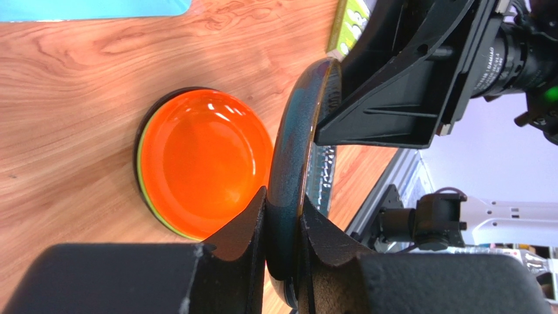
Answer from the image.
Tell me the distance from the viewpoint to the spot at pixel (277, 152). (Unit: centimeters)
11.0 cm
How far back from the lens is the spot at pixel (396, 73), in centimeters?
16.6 cm
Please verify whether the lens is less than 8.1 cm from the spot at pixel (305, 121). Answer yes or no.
no
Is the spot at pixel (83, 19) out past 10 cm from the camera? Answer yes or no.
yes
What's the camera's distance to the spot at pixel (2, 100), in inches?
7.9 in
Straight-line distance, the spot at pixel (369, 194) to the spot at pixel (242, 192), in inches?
12.6 in
